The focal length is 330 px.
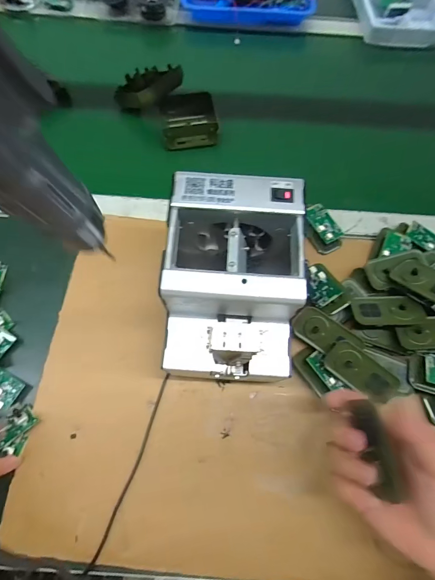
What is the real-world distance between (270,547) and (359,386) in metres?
0.18

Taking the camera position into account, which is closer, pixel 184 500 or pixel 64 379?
pixel 184 500

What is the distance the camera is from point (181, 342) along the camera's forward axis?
0.32 m

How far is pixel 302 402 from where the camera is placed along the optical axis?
368 millimetres

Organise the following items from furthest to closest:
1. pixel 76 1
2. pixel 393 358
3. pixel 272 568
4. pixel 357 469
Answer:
1. pixel 76 1
2. pixel 393 358
3. pixel 272 568
4. pixel 357 469

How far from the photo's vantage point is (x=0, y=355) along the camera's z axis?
38.6 cm

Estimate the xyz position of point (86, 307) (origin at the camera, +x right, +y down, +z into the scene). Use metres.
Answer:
(-0.168, 0.023, 0.421)

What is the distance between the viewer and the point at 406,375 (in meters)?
0.37

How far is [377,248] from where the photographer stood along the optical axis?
1.440ft

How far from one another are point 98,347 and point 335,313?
0.968ft

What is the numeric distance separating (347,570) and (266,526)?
0.08 metres

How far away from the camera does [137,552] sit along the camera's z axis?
0.32 meters

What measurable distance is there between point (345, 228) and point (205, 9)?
1.671 feet

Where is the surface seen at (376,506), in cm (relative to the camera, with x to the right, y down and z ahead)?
(12.4, 17.0, 25.7)

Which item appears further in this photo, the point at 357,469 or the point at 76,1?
the point at 76,1

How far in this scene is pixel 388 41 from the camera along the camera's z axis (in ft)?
2.05

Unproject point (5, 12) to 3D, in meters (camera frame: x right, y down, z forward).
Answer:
(-0.409, -0.534, 0.630)

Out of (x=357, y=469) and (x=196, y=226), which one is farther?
(x=196, y=226)

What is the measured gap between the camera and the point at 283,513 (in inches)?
13.14

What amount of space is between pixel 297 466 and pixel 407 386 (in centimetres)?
15.0

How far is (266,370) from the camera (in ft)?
1.04

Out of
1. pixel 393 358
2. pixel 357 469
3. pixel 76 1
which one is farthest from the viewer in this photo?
pixel 76 1

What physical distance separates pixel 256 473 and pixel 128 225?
351mm
